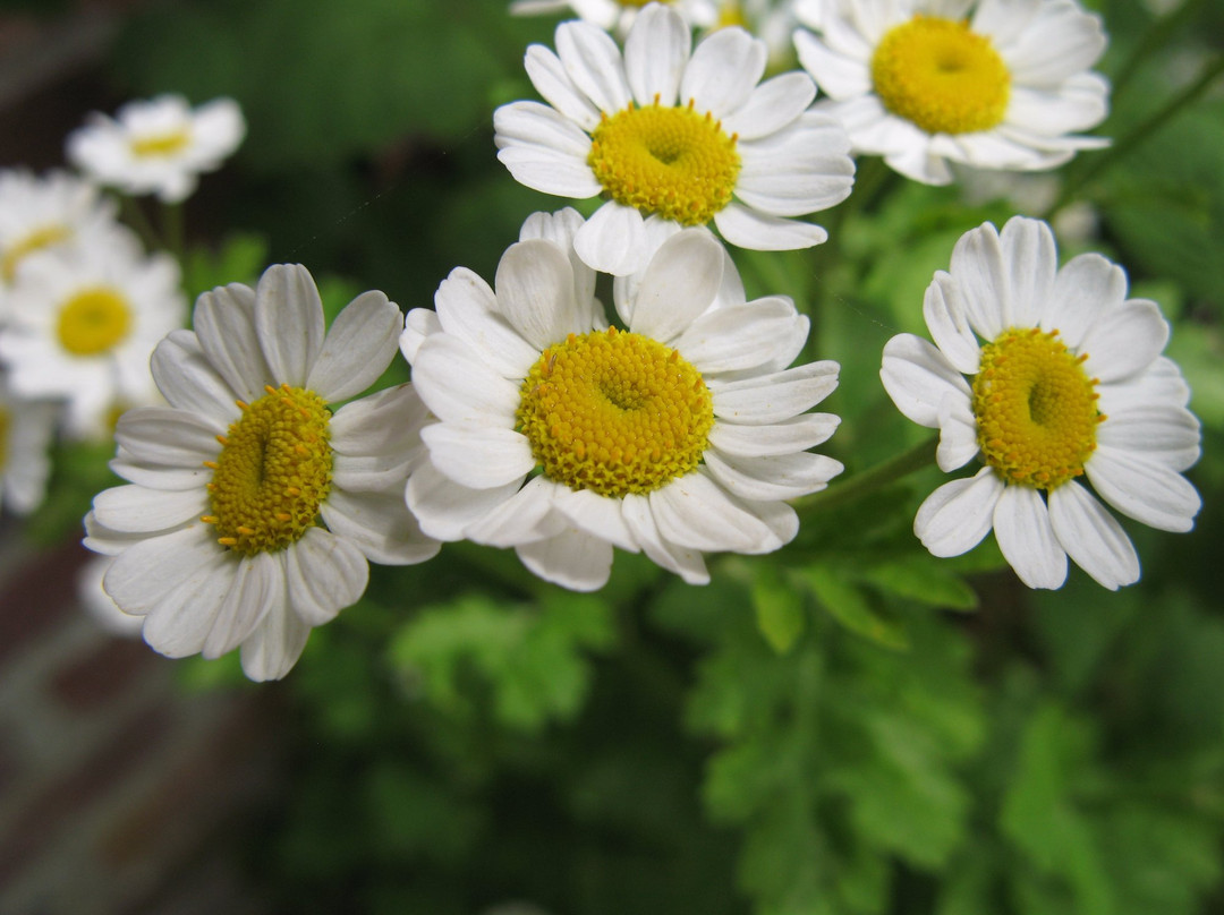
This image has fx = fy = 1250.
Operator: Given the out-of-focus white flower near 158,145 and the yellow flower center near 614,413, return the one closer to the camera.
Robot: yellow flower center
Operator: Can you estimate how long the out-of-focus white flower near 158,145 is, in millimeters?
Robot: 17
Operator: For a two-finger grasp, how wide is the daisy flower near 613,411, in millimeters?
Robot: 22
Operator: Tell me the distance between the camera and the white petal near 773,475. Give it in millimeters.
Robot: 63
